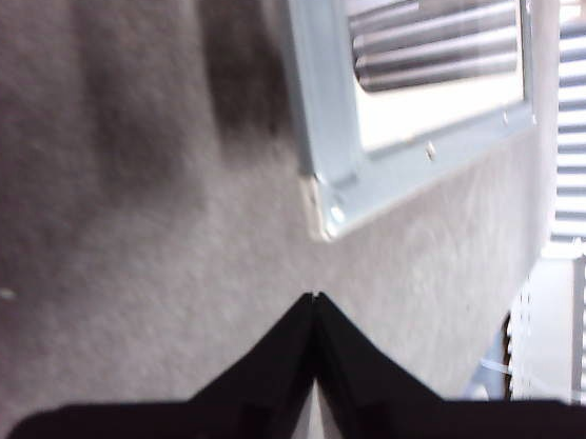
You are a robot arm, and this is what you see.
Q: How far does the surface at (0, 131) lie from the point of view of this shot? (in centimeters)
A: about 11.6cm
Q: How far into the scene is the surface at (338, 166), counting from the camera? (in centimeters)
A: about 14.7cm
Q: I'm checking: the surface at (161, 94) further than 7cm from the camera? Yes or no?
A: yes
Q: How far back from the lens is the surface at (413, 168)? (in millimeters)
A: about 191mm
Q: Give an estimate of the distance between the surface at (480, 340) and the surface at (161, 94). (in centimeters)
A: about 40.0cm
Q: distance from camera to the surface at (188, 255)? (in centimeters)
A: about 16.2cm
